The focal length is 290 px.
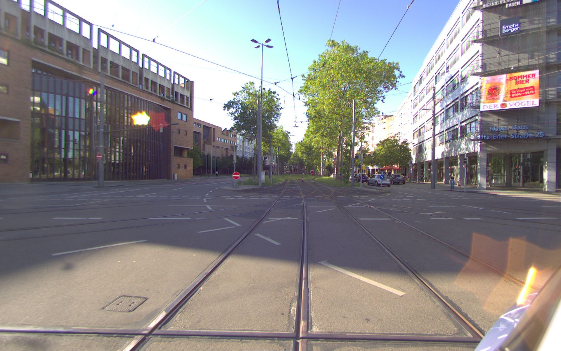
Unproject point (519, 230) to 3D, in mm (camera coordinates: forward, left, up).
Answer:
(7884, -6593, -1513)

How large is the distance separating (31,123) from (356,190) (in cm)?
3450

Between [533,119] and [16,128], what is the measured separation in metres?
51.4

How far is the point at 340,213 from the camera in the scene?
10.7m

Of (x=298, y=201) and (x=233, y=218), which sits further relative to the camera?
(x=298, y=201)

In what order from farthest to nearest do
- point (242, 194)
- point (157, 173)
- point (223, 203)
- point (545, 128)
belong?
point (157, 173) → point (545, 128) → point (242, 194) → point (223, 203)

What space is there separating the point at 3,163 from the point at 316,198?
1244 inches

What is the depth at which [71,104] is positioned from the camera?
33637mm

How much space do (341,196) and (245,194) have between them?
5970 millimetres

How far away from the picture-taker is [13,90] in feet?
95.9

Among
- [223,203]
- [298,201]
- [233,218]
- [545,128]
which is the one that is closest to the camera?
[233,218]

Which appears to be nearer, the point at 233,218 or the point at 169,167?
the point at 233,218

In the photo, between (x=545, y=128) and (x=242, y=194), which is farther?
(x=545, y=128)

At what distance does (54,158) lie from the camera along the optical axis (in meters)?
32.8

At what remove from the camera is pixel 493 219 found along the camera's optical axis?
9.77m

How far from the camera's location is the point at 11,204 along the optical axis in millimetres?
11767

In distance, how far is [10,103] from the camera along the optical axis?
1141 inches

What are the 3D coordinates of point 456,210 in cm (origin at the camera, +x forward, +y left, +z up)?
(1190, -739, -152)

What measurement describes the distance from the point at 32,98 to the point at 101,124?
8747 mm

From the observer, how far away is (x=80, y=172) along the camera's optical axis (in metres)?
38.7

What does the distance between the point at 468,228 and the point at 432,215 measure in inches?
98.3

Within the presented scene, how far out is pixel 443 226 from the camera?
820cm

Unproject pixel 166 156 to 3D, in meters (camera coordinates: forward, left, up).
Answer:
(52.15, 19.92, 2.69)
